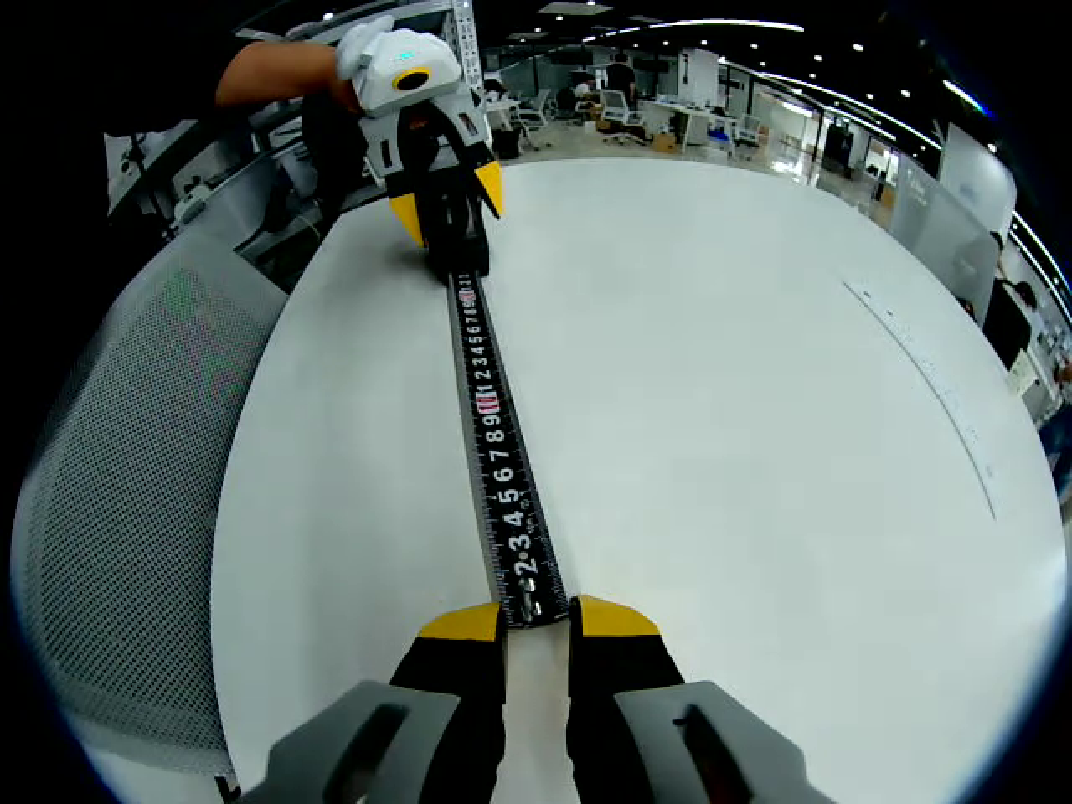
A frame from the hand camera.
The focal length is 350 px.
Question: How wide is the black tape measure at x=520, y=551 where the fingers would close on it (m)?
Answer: about 0.025 meters

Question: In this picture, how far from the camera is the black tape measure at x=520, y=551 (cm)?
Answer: about 12.8 centimeters

